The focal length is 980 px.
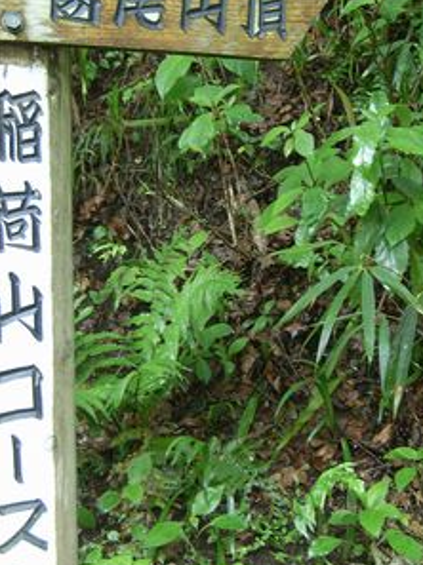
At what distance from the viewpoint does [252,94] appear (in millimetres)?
4234

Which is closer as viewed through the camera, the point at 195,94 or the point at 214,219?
the point at 195,94

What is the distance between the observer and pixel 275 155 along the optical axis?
414 cm

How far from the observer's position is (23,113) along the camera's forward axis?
1.96 meters

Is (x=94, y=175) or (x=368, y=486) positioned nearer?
(x=368, y=486)

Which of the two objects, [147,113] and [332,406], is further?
[147,113]

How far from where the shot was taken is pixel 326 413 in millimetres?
3390

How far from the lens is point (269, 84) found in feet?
14.1

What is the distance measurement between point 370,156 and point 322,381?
0.99m

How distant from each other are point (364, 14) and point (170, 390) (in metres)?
1.77

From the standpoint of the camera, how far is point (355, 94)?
406 centimetres

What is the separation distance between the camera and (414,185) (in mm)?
2793

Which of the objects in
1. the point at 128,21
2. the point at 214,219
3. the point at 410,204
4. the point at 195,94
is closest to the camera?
the point at 128,21

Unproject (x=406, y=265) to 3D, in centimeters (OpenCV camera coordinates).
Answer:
(57, -5, 290)

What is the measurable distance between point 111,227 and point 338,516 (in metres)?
1.77

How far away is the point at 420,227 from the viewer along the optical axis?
2920 mm

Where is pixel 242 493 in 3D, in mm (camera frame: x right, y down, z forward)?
(104, 700, 3221)

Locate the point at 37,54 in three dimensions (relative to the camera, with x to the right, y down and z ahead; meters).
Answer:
(-0.35, -0.45, 1.95)

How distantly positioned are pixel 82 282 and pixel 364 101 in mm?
1375

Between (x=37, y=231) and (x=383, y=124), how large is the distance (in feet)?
3.75

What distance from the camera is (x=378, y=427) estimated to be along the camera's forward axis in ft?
11.4

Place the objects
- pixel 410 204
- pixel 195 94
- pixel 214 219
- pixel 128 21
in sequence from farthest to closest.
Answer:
pixel 214 219, pixel 195 94, pixel 410 204, pixel 128 21

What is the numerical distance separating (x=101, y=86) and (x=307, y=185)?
71.2 inches
